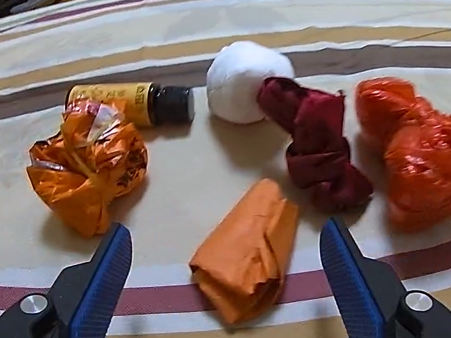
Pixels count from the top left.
the depth move for the bottle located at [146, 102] to reach the orange paper bag located at [238, 266], relative to the camera, is closer
Since the bottle won't move, the orange paper bag located at [238, 266] must go to the left in the image to meet it.
Since the orange paper bag located at [238, 266] won't move, the orange wrapper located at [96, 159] must go to the right in the image to meet it.
the on-screen vertical direction for getting the orange paper bag located at [238, 266] to the orange wrapper is up
The orange paper bag located at [238, 266] is the target; the vertical direction the bottle needs to travel in the image is down.
